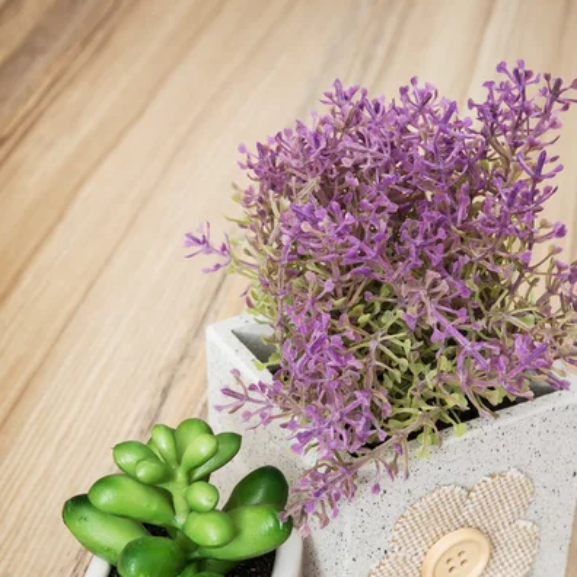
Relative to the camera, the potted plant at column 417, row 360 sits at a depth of sixty centimetres.
